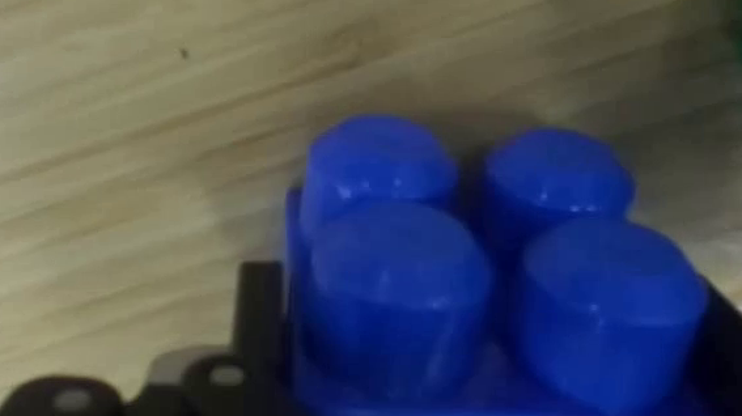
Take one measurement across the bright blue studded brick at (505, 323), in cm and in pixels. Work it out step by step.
Real size ≈ 5.7 cm
Endpoints: (293, 323), (695, 323)
Size in pixels = 695 − 293 = 402 px
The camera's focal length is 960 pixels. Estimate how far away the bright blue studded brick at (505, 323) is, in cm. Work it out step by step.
Depth = focal length × real size / size in pixels = 960 × 5.7 / 402 = 13.6 cm
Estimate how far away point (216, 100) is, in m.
0.18
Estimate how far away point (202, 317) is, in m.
0.20
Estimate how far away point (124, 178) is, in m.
0.19
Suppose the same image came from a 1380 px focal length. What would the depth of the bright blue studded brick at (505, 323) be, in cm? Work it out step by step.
Depth = focal length × real size / size in pixels = 1380 × 5.7 / 402 = 19.6 cm
